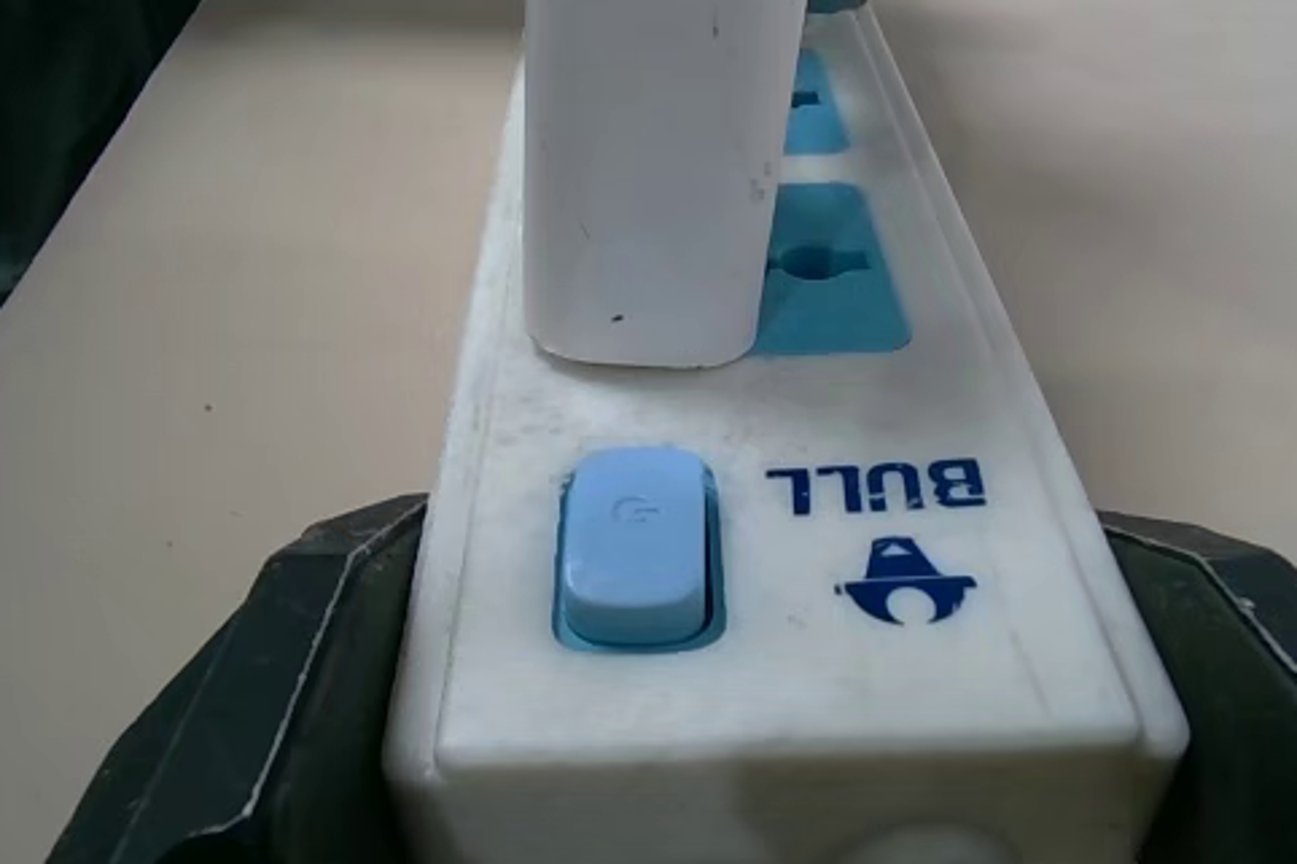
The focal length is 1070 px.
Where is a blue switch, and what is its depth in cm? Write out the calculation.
Location: (633, 536)
Endpoints: (561, 547), (706, 547)
Span in pixels = 706 - 561 = 145 px
True span ≈ 1.0 cm
Depth = focal length × true span / span in pixels = 1070 × 1.0 / 145 = 7.4 cm
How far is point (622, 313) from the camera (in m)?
0.091
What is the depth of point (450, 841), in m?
0.071
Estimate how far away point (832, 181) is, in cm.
12.1
